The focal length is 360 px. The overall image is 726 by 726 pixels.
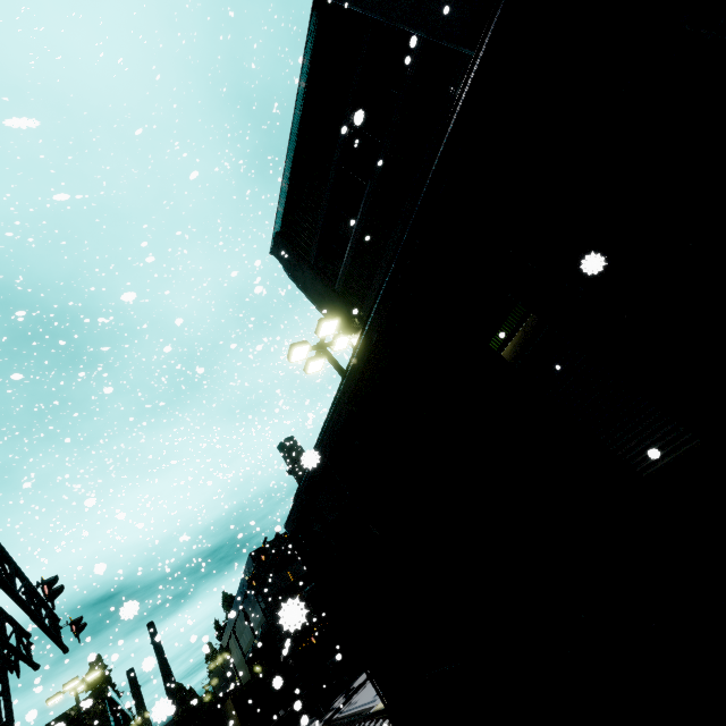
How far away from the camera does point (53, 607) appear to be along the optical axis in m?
10.2

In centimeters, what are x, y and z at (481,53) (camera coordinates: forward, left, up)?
(246, -80, 210)

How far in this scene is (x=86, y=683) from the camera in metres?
43.9

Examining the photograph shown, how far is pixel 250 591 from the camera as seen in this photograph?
103 feet

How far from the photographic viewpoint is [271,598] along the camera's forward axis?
24.8m

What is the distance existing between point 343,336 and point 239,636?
137ft

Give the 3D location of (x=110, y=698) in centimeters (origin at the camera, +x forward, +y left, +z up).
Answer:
(2833, 1970, -2616)

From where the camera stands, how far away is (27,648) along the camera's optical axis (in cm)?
1202

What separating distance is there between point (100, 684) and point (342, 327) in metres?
60.9

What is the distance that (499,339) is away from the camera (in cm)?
858

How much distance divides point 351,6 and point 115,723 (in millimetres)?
53294

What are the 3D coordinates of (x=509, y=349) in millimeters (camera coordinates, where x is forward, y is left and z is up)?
(8445, -3418, 304)

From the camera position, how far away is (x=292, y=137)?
12312mm

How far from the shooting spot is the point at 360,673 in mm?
25047

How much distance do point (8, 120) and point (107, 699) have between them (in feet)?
137

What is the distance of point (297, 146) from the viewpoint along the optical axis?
12.5 metres
